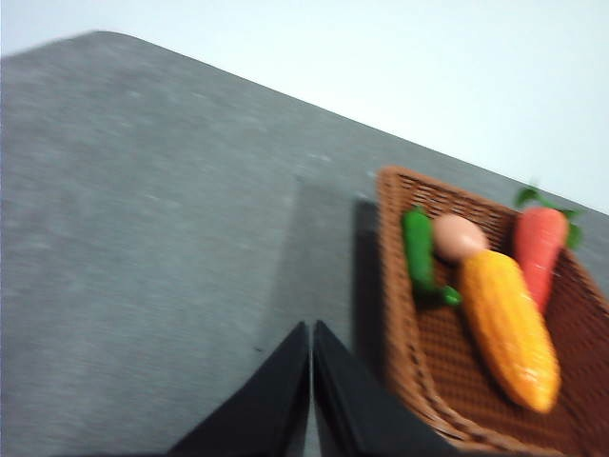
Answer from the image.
* **the point at (397, 282) depth from viewpoint:** 26 centimetres
* **the point at (201, 314) camera range:** 27 centimetres
* **spatial distance the point at (228, 220) to the basket seen at (570, 362):** 29 centimetres
* **camera depth of the basket seen at (570, 362):** 33 centimetres
* **the point at (228, 220)/the point at (76, 423) closer to camera:** the point at (76, 423)
* **the point at (186, 291) range from camera:** 28 centimetres
* **farther one between the point at (354, 399) and the point at (324, 65):** the point at (324, 65)
